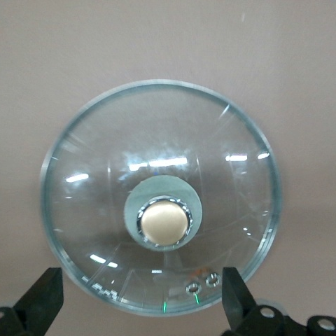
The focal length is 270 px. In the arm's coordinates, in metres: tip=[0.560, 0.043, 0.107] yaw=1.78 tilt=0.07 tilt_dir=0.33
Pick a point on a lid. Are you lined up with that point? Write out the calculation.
Lid: at (160, 140)
Spot straight below the gripper: (147, 236)
Error right in the image ≈ 0.013 m
Error up in the image ≈ 0.075 m
Image right, in the arm's axes = (cos(yaw), sin(yaw)) = (cos(1.78), sin(1.78)) = (-0.208, 0.978)
Image up, in the arm's axes = (-sin(yaw), cos(yaw)) = (-0.978, -0.208)
Move = error right × image right + error up × image up = 0.013 × (-0.208, 0.978) + 0.075 × (-0.978, -0.208) = (-0.076, -0.003) m
Target = tip + move = (0.560, 0.043) + (-0.076, -0.003) = (0.484, 0.040) m
Length of the move = √((-0.076)² + (-0.003)²) = 0.076 m
Lined up (within 0.02 m)? 0.076 ≥ 0.02, so no
